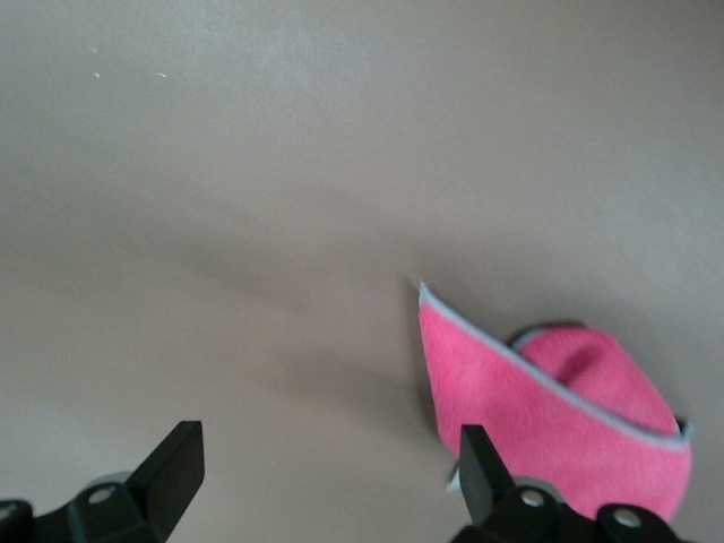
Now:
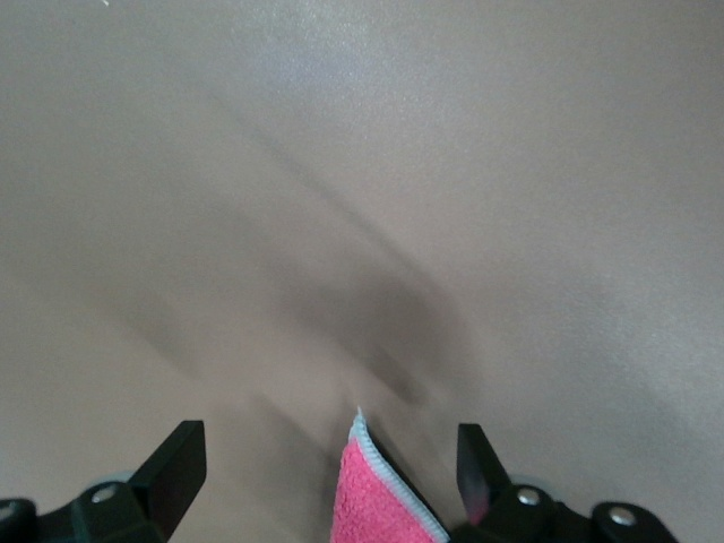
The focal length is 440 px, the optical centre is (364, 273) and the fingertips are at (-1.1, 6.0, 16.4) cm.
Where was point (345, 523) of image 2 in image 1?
[435, 358]
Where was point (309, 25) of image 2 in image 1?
[306, 45]
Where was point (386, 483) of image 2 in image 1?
[455, 322]
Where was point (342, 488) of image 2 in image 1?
[426, 337]
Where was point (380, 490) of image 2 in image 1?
[452, 327]
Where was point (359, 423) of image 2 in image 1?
[424, 291]
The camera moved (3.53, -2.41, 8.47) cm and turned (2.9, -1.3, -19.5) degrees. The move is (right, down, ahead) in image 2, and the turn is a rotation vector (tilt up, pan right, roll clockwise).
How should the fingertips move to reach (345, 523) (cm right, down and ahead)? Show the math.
Same point in image 1: (435, 358)
Lens distortion: small
Without the rotation = (435, 358) rotated by (-2.9, 1.3, 19.5) degrees = (409, 402)
Disparity in y = 402 - 523 = -121 px
Pixels from centre = 402 - 273 = 129 px
Depth = (focal length × move down - pixels from centre × move ahead) / disparity = (440 × (-2.41) - 129 × 8.47) / (-121) = (-1060.4 - 1092.63) / (-121) = -2153.03 / (-121) = 17.8 cm
Right of the camera = (x - centre x) × depth / focal length = (345 - 364) × 17.8 / 440 = -0.8 cm
Down from the camera = (y - centre y) × depth / focal length = (523 - 273) × 17.8 / 440 = 10.1 cm
Offset = (right, down, depth) - fingertips = (-0.8, 10.1, 17.8) - (-1.1, 6.0, 16.4) = (0.3, 4.1, 1.4) cm
Between the fingers? no
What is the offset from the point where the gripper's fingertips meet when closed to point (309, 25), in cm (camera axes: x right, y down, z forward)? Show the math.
Same point in image 1: (306, 45)
Lens distortion: small
Without the rotation = (306, 45) rotated by (-2.9, 1.3, 19.5) degrees = (391, 68)
Disparity in x = 391 - 309 = 82 px
Pixels from centre = 391 - 364 = 27 px
Depth = (focal length × move right - pixels from centre × move ahead) / disparity = (440 × 3.53 - 27 × 8.47) / 82 = (1553.2 - 228.69) / 82 = 1324.51 / 82 = 16.2 cm
Right of the camera ≈ -2.1 cm
Down from the camera ≈ -9.3 cm
Offset = (right, down, depth) - fingertips = (-2.1, -9.3, 16.2) - (-1.1, 6.0, 16.4) = (-1.0, -15.3, -0.2) cm
Between the fingers? no
